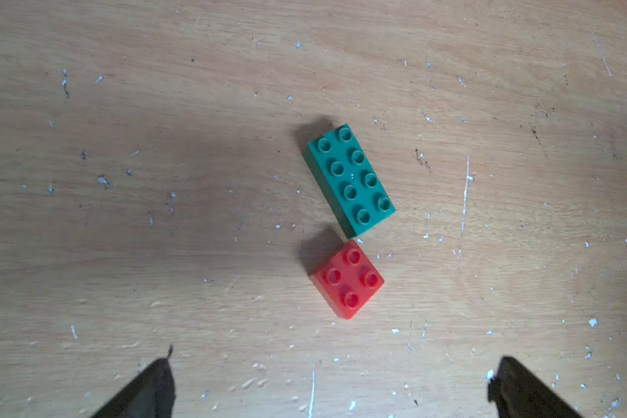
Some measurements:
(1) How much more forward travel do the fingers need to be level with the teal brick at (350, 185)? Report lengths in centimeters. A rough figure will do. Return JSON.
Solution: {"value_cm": 12}
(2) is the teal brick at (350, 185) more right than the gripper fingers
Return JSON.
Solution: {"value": true}
